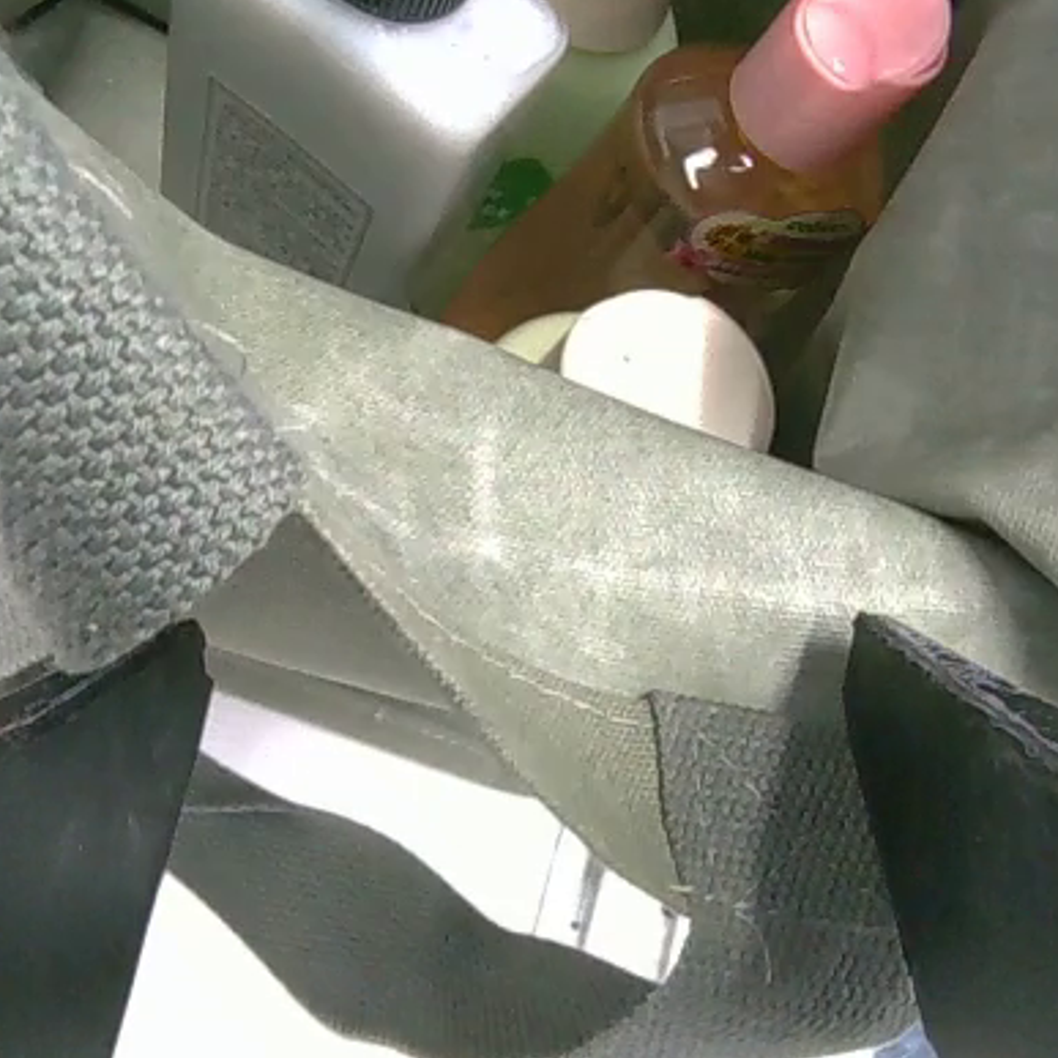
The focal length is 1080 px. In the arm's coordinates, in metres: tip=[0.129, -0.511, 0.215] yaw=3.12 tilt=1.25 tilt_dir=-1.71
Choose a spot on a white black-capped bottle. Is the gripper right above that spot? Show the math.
White black-capped bottle: pixel (337, 75)
Going straight down, the gripper lands at: (307, 772)
Offset right in the image: about -0.030 m (measured parallel to the ground, though from here the point appears right of the landing spot)
Offset up in the image: about 0.117 m
Image right, in the arm's axes = (cos(yaw), sin(yaw)) = (cos(3.12), sin(3.12)) = (-1.000, 0.022)
Image up, in the arm's axes = (-sin(yaw), cos(yaw)) = (-0.022, -1.000)
Move = offset right * image right + offset up * image up = -0.030 * (-1.000, 0.022) + 0.117 * (-0.022, -1.000) = (0.027, -0.118) m
Goal = tip + move = (0.129, -0.511) + (0.027, -0.118) = (0.156, -0.629) m
Distance to move = sqrt(0.027^2 + (-0.118)^2) = 0.121 m
Lined up (within 0.02 m)? 0.121 >= 0.02, so no
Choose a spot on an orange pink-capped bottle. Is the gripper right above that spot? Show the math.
Orange pink-capped bottle: pixel (747, 140)
Going straight down, the gripper lands at: (307, 772)
Offset right in the image: about 0.053 m
Offset up in the image: about 0.111 m
Image right, in the arm's axes = (cos(yaw), sin(yaw)) = (cos(3.12), sin(3.12)) = (-1.000, 0.022)
Image up, in the arm's axes = (-sin(yaw), cos(yaw)) = (-0.022, -1.000)
Move = offset right * image right + offset up * image up = 0.053 * (-1.000, 0.022) + 0.111 * (-0.022, -1.000) = (-0.055, -0.110) m
Goal = tip + move = (0.129, -0.511) + (-0.055, -0.110) = (0.074, -0.621) m
Distance to move = sqrt((-0.055)^2 + (-0.110)^2) = 0.123 m
Lined up (within 0.02 m)? 0.123 >= 0.02, so no
